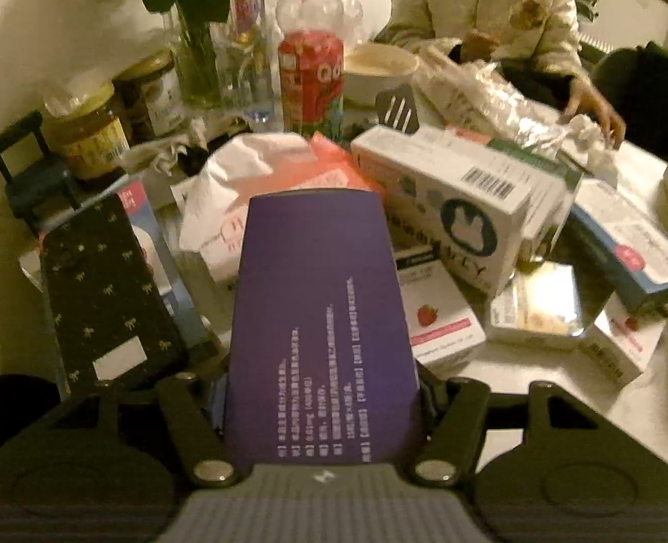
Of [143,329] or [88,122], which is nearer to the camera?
[143,329]

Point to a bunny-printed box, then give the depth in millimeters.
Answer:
[449, 206], 221 millimeters

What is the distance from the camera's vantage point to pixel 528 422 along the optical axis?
7.2cm

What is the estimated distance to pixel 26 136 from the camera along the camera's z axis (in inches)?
10.51

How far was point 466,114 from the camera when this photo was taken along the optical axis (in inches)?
14.97

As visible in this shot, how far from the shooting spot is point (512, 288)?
246mm

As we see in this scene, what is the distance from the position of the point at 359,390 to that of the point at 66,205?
348 millimetres

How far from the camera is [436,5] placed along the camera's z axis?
0.65m

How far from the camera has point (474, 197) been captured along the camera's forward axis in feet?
0.66

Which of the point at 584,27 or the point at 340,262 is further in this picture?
the point at 584,27

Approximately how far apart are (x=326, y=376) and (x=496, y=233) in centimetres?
14.4

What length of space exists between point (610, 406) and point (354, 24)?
485mm

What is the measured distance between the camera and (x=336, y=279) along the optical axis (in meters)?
0.13

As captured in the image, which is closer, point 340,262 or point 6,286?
point 340,262

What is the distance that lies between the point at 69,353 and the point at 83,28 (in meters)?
0.34

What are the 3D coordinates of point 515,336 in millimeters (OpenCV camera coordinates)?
(123, 44, 235)

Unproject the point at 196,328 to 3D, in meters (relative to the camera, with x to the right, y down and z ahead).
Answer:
(-0.075, 0.031, 0.196)

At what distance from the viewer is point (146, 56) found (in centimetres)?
31.0

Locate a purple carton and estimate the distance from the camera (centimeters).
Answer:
(315, 313), 12.4 centimeters
